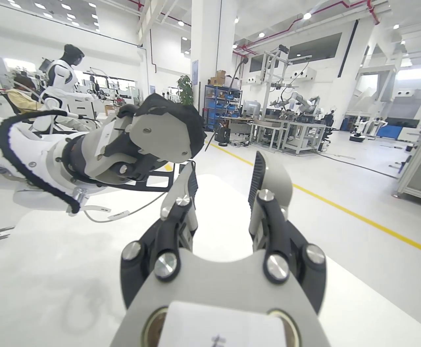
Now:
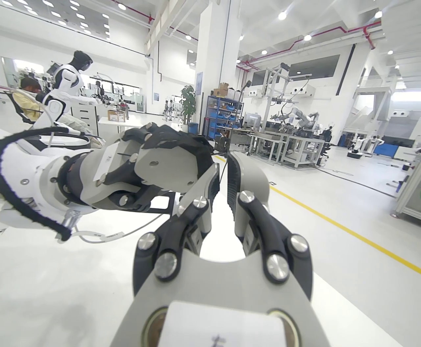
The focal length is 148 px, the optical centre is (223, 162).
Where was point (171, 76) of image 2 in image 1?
[166, 67]
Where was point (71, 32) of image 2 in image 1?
[59, 25]
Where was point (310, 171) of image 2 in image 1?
[311, 157]
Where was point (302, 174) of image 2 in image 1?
[303, 160]
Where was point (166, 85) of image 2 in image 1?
[161, 77]
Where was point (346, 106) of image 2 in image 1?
[348, 88]
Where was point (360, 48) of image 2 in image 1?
[363, 24]
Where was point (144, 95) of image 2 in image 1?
[140, 88]
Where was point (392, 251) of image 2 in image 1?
[393, 229]
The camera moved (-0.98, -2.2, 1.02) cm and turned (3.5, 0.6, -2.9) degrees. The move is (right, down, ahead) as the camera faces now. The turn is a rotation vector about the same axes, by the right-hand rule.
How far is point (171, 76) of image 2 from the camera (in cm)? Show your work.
Same point in image 1: (166, 67)
Lens distortion: small
With the camera's turn undone = (166, 67) rotated by (-3.5, -0.6, 2.9) degrees = (171, 76)
Disparity in x = 171 − 171 = 0 px, too small to triangulate
Depth by eye ≈ 633.9 cm
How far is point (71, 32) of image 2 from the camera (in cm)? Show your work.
Same point in image 1: (59, 25)
Lens distortion: small
With the camera's turn undone = (59, 25) rotated by (-3.5, -0.6, 2.9) degrees = (71, 32)
Disparity in x = 71 − 71 = 0 px, too small to triangulate
Depth by eye ≈ 465.6 cm
